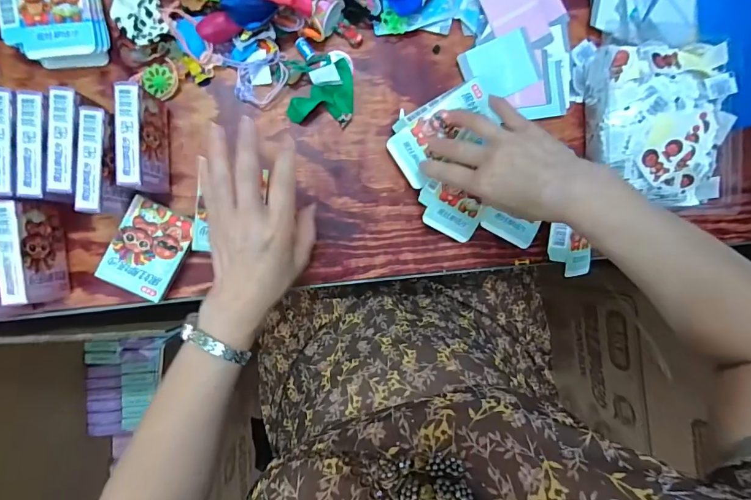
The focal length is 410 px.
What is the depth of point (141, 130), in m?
0.385
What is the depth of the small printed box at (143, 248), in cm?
42.2
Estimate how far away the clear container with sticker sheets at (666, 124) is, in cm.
47.6
